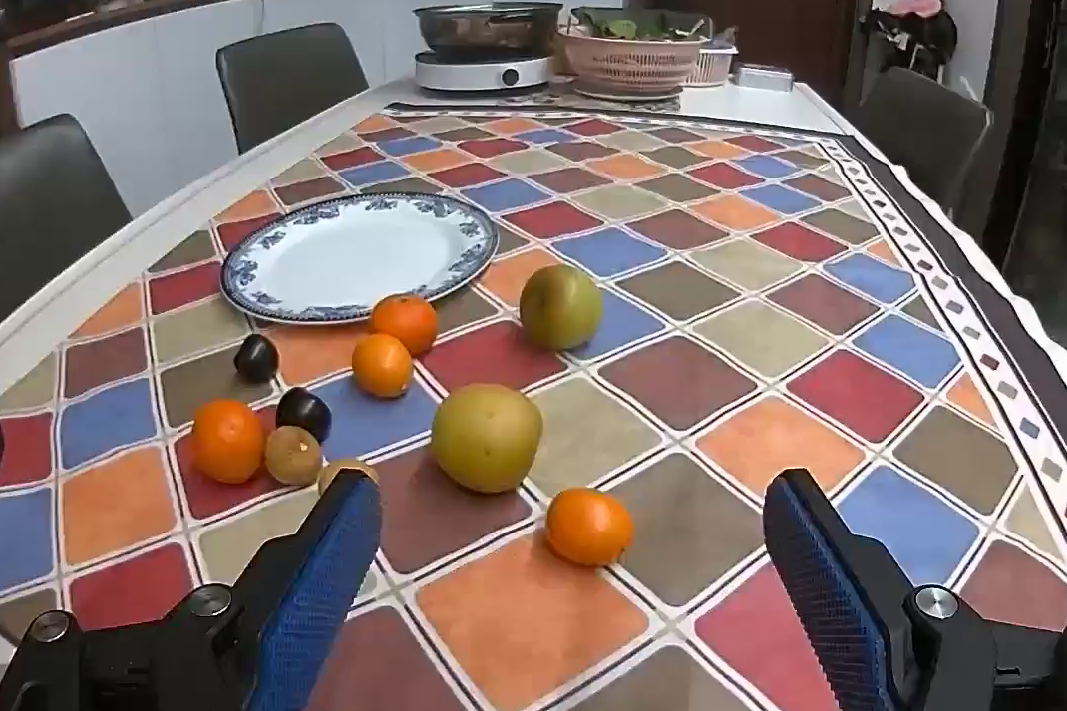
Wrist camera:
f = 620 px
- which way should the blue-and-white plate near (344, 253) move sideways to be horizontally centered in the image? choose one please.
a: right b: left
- a
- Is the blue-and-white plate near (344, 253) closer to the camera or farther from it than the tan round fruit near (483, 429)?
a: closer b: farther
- b
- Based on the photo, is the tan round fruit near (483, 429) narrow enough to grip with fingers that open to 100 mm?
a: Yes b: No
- a
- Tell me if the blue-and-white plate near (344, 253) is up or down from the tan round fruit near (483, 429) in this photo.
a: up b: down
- a
